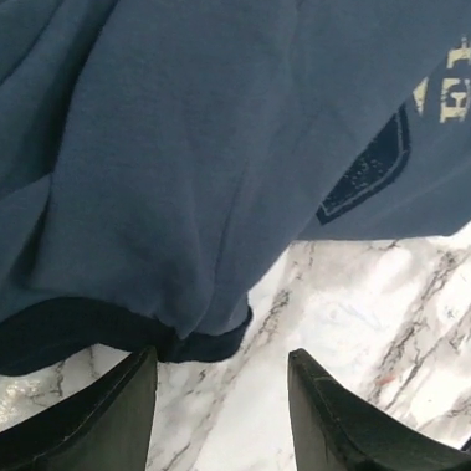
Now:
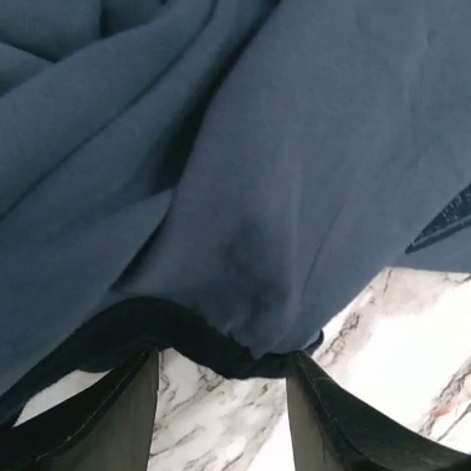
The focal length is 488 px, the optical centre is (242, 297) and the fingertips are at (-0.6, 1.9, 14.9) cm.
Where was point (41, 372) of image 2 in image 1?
out of view
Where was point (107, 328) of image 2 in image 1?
[24, 326]
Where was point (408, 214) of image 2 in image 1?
[308, 183]
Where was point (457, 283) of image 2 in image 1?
[382, 251]
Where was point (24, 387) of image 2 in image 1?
out of view
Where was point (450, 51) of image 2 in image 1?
[324, 18]
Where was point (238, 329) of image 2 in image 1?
[160, 312]
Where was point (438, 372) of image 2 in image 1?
[376, 340]
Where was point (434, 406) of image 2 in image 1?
[378, 375]
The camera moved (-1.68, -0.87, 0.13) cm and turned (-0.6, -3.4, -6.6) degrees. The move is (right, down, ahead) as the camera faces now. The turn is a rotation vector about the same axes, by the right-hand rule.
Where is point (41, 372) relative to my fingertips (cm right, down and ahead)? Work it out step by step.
In image 1: out of view, so can't triangulate
Depth: about 13.2 cm
Right of the camera = (x - centre x) * depth / focal length = (41 - 242) * 13.2 / 488 = -5.4 cm
Down from the camera = (y - centre y) * depth / focal length = (372 - 297) * 13.2 / 488 = 2.0 cm
Offset = (right, down, depth) - fingertips = (-5.4, 2.0, 13.2) - (-0.6, 1.9, 14.9) = (-4.8, 0.1, -1.7) cm
Between the fingers? maybe
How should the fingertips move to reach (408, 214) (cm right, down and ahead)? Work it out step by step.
In image 1: (308, 183)
Lens distortion: small
With the camera's turn undone = (308, 183) rotated by (0.6, 3.4, 6.6) degrees = (351, 186)
Disparity in x = 351 - 408 = -57 px
Pixels from centre = 351 - 242 = 109 px
Depth = (focal length * move right - pixels from centre * move ahead) / disparity = (488 * (-1.68) - 109 * 0.13) / (-57) = (-819.84 - 14.17) / (-57) = -834.01 / (-57) = 14.6 cm
Right of the camera = (x - centre x) * depth / focal length = (408 - 242) * 14.6 / 488 = 5.0 cm
Down from the camera = (y - centre y) * depth / focal length = (214 - 297) * 14.6 / 488 = -2.5 cm
Offset = (right, down, depth) - fingertips = (5.0, -2.5, 14.6) - (-0.6, 1.9, 14.9) = (5.6, -4.4, -0.3) cm
Between the fingers? no
